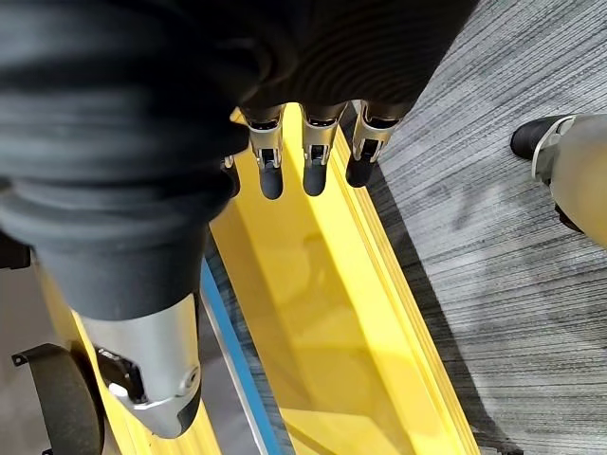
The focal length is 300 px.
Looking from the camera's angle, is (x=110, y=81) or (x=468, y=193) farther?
(x=468, y=193)

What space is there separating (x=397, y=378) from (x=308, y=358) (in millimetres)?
211

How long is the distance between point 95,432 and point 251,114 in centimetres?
30.6

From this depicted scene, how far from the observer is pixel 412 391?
470mm

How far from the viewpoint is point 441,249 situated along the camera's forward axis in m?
0.622

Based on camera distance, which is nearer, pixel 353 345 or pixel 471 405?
pixel 353 345

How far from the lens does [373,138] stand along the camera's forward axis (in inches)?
5.37

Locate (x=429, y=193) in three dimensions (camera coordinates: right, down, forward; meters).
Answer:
(0.288, -0.099, 0.618)

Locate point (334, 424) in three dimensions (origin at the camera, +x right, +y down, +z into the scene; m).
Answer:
(0.095, 0.383, 0.630)

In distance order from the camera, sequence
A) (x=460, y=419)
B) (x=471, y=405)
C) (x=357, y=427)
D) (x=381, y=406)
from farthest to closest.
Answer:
(x=471, y=405), (x=357, y=427), (x=381, y=406), (x=460, y=419)

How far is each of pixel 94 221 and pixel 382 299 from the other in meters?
0.466

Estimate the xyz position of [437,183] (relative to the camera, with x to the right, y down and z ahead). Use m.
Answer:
(0.298, -0.117, 0.601)

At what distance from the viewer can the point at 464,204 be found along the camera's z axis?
1.890ft

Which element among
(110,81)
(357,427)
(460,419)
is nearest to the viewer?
(110,81)

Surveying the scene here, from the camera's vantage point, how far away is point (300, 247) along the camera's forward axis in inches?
23.12

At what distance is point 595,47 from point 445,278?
43.0 cm

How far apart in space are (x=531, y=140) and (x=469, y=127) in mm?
105

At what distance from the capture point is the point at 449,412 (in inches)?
17.47

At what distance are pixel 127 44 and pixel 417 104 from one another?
26.46 inches

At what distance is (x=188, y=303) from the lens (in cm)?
6.7

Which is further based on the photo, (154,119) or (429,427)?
(429,427)

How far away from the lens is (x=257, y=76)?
2.29 inches

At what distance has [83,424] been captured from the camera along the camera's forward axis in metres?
0.257
